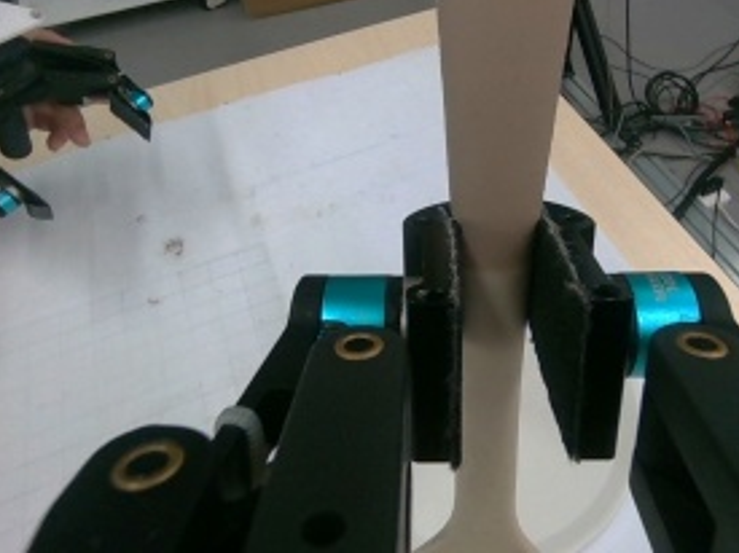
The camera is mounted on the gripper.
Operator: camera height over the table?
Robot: It's 38.7 cm up.
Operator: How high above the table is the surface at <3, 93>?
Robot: It's 14.9 cm up.
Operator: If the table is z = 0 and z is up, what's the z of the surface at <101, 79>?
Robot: It's 13.2 cm up.
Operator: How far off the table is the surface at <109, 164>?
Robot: Its height is 0.0 cm.
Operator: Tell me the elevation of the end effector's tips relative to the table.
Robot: The drop is 29.5 cm.
